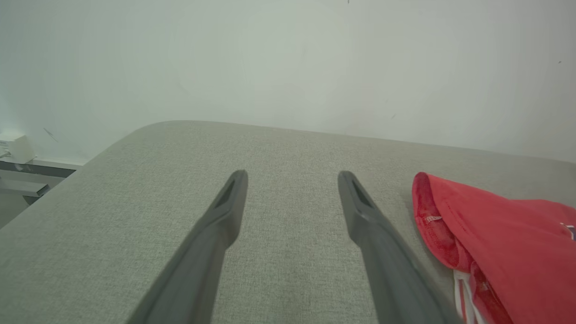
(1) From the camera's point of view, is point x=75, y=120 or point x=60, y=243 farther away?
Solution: point x=75, y=120
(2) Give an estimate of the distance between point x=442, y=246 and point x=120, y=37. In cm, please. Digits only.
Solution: 79.0
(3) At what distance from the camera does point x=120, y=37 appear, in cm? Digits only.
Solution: 56.6
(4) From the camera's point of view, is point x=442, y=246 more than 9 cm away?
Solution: Yes.
